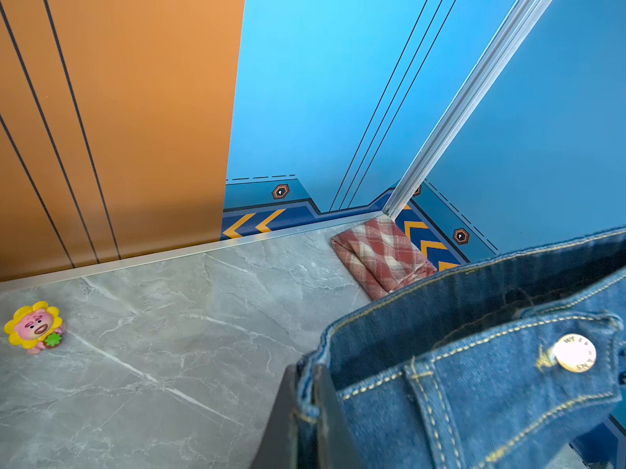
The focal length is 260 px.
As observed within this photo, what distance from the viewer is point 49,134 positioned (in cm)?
33.0

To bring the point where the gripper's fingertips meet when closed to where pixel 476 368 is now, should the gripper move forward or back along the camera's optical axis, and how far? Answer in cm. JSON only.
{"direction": "forward", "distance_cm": 3.5}

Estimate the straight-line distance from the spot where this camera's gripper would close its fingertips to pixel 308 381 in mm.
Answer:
12

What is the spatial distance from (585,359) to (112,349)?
0.552 metres

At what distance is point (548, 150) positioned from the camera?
588 millimetres

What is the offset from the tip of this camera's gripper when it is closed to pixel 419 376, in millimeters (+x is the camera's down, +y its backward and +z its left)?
(6, -16, -47)

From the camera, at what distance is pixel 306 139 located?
0.549 meters

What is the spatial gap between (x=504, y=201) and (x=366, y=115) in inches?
16.03

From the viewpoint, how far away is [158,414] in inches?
15.14

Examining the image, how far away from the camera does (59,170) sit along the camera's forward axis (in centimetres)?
36.4

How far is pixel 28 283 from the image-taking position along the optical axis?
1.427 feet

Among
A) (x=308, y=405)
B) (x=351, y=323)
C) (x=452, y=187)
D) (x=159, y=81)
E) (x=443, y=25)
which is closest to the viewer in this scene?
(x=308, y=405)

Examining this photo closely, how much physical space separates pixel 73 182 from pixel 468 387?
52.4 centimetres

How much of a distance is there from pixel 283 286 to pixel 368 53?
463 mm

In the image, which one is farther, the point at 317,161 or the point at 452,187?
the point at 452,187

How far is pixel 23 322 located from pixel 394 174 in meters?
0.852

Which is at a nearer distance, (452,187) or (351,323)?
(351,323)

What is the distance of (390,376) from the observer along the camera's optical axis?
0.348 feet

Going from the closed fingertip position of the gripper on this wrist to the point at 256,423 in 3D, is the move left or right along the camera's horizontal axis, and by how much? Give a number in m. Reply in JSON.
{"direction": "left", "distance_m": 0.086}

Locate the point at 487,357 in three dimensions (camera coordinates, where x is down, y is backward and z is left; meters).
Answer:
(0.057, -0.135, -0.087)

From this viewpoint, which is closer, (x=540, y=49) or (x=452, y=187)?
(x=540, y=49)

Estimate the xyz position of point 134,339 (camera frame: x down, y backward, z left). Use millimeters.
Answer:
(163, -433, 297)

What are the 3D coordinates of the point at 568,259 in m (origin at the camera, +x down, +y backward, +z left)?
(0.017, -0.203, -0.192)

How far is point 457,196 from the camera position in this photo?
2.487 ft

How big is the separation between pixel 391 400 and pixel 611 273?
0.210m

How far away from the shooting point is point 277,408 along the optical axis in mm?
72

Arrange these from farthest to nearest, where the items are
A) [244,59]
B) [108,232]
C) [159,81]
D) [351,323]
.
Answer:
[108,232] > [244,59] > [159,81] > [351,323]
